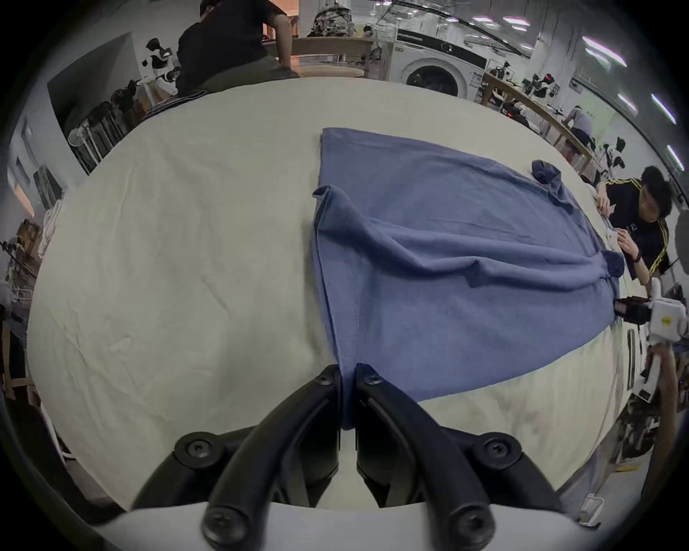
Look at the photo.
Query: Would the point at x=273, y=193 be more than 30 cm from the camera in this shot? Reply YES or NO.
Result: NO
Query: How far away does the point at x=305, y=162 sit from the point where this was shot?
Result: about 22 cm
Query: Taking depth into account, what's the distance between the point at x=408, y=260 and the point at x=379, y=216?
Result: about 5 cm
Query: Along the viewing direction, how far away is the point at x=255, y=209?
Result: about 18 cm
